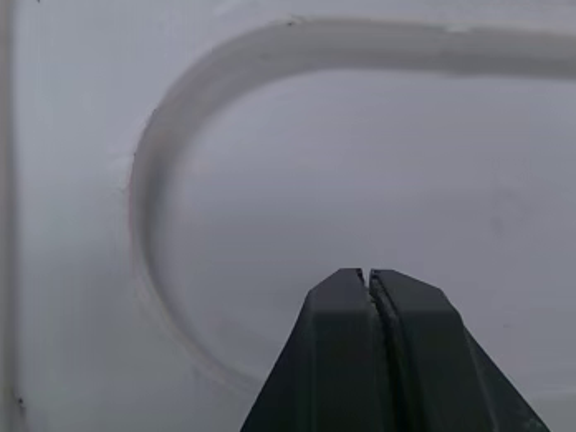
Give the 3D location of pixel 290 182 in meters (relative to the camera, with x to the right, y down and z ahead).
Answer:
(0.001, -0.005, 0.108)

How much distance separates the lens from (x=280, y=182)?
10.8 cm

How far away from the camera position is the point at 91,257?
9.4cm

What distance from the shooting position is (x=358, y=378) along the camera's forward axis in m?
0.067

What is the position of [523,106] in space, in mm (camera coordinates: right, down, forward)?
(44, -21, 122)

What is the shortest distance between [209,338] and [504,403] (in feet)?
0.157

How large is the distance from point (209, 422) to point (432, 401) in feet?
0.133

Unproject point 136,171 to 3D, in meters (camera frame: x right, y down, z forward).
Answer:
(-0.023, -0.007, 0.100)

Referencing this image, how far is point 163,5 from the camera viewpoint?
10.7cm

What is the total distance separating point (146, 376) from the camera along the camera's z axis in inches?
3.61

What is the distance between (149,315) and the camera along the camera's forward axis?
0.094m

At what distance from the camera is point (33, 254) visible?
0.302ft

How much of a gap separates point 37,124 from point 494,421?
7.4cm

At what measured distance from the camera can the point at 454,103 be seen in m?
0.119

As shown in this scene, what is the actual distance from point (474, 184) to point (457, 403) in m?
0.060

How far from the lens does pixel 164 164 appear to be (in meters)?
0.103
